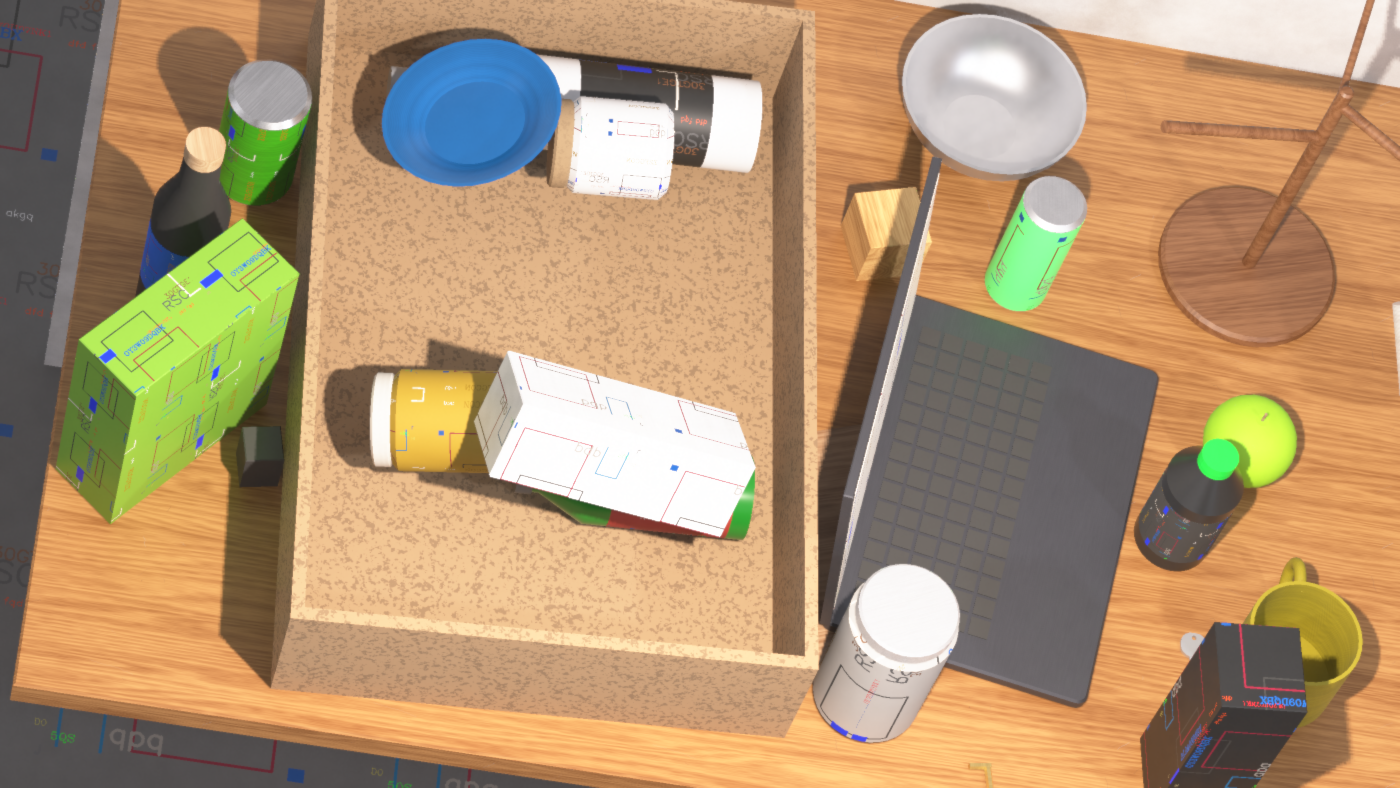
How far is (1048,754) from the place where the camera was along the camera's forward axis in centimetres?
380.7

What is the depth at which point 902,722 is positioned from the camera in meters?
3.756

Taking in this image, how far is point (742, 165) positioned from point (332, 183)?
33.5 centimetres

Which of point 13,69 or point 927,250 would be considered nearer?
point 927,250

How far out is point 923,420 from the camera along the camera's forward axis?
3919 mm

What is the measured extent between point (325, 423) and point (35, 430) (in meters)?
0.966

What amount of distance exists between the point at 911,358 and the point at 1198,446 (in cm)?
25.1

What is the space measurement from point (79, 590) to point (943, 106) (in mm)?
868

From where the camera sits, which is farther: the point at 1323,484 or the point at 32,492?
the point at 32,492

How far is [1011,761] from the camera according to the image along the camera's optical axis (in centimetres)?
379.8

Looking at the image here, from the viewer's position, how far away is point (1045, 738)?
3.814 metres

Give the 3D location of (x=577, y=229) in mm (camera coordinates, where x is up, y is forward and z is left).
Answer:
(134, 3956, 100)

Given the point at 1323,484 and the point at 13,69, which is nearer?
the point at 1323,484

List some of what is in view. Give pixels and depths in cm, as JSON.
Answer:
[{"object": "laptop", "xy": [995, 482], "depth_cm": 390.4}, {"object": "jar", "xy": [612, 148], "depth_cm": 386.5}]

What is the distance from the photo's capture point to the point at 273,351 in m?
3.738

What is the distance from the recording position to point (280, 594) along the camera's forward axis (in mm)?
3703

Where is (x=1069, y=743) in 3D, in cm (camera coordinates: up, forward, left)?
(-27.4, 381.6, -29.0)

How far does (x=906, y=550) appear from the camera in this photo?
12.656ft
